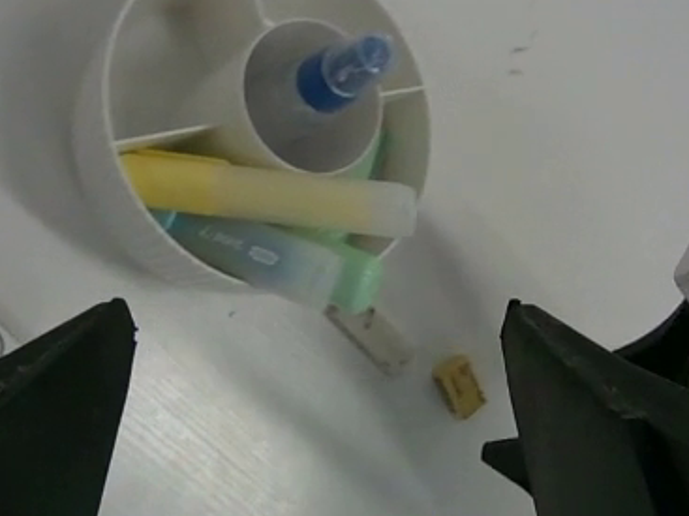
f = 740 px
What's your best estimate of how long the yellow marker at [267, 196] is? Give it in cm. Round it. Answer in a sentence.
A ruler laid along the yellow marker at [267, 196] would read about 11 centimetres.
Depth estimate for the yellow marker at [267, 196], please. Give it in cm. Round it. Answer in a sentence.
Relative to the camera, the yellow marker at [267, 196] sits at a depth of 27 centimetres.
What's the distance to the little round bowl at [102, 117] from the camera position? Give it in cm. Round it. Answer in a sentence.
The little round bowl at [102, 117] appears at a camera distance of 26 centimetres.
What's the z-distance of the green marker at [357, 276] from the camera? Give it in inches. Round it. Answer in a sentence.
Measured from the camera, the green marker at [357, 276] is 11 inches away.
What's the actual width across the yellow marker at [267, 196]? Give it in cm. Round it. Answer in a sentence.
Width-wise, the yellow marker at [267, 196] comes in at 2 centimetres.
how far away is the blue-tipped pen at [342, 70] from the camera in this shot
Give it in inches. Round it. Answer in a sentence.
Relative to the camera, the blue-tipped pen at [342, 70] sits at a depth of 10 inches.
